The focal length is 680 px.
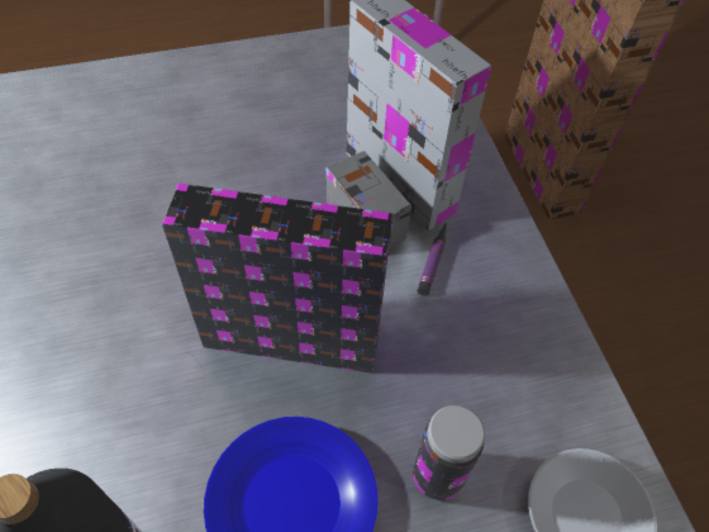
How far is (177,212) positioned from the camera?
0.67m

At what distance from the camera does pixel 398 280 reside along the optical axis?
0.94 metres

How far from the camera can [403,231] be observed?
37.68 inches

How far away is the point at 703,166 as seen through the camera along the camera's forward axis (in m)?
2.26

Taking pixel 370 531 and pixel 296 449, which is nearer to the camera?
pixel 370 531

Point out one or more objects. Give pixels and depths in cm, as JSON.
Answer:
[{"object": "marker", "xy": [432, 262], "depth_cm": 93.8}, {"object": "bottle", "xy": [62, 527], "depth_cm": 49.6}, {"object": "box", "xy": [413, 101], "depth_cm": 85.1}]

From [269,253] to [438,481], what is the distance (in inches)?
11.75

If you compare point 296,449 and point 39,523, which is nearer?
point 39,523

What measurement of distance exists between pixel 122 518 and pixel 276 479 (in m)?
0.23

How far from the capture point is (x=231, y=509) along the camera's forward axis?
75.3cm

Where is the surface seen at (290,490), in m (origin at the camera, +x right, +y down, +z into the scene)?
(-0.072, 0.254, 0.772)

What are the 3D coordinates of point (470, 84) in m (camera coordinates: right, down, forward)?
(0.133, -0.208, 0.784)

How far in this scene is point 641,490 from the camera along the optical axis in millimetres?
766

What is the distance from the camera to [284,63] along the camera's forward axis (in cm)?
118.6

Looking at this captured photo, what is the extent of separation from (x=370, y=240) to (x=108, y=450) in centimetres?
40.9

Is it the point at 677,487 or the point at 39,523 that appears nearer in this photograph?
the point at 39,523

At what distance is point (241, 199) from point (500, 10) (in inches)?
92.02

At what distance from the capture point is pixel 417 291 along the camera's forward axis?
931 mm
